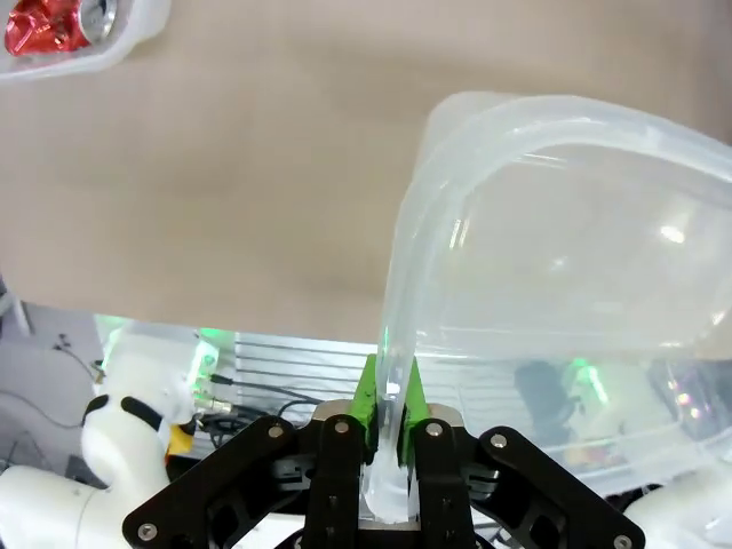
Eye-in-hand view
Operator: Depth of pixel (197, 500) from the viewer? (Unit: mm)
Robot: Roughly 80 millimeters from the viewpoint.
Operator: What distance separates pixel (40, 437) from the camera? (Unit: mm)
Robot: About 1837 millimeters from the camera.
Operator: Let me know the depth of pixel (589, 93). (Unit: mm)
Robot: 327 millimeters or so.
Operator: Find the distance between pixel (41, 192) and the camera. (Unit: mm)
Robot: About 323 millimeters.
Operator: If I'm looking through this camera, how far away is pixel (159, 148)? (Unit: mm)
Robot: 321 millimeters, roughly.
